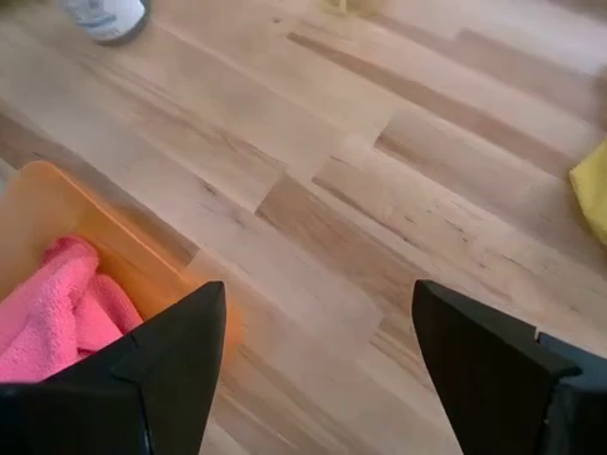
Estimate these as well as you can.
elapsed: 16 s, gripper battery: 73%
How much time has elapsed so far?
16 seconds have elapsed.
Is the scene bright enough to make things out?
Yes, the scene is lit well enough to see things clearly, though the picture is a little soft.
Can you tell me whether the point at <396, 38> or the pink towel at <52, 330> is closer to the camera?
The pink towel at <52, 330>
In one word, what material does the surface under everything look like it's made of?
Wood
Estimate the distance between the camera and the point at <214, 242>.
Roughly 31.0 cm
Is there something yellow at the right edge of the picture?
Yes, something yellow is partly visible at the right edge.
